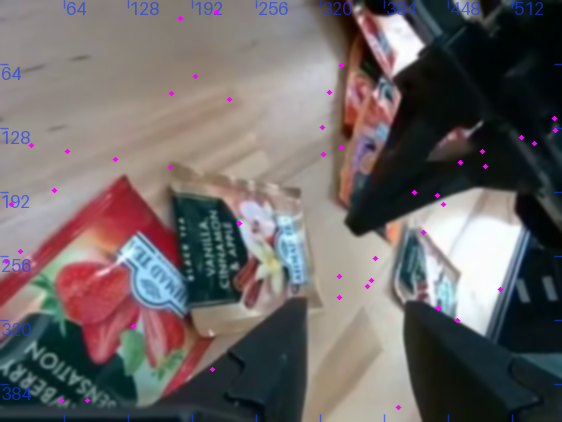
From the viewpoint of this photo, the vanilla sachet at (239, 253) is 7 inches away.
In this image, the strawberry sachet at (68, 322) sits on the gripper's left.
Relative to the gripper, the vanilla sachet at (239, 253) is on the left.
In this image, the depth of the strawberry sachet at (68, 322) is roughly 5 inches.
